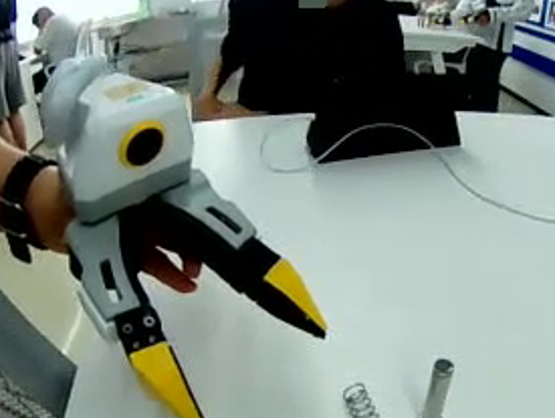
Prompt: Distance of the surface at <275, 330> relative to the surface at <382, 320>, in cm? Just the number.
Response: 8.3

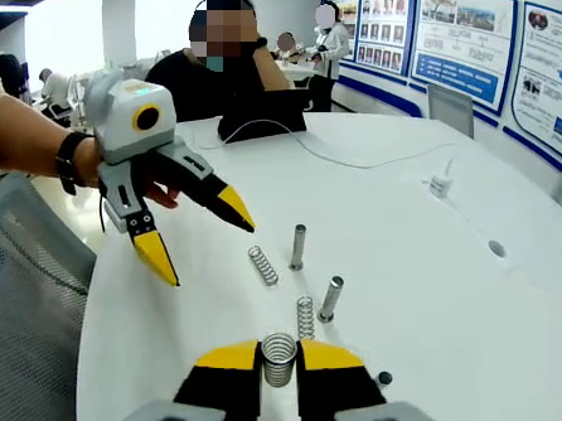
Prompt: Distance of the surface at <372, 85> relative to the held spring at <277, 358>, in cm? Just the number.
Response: 365.0

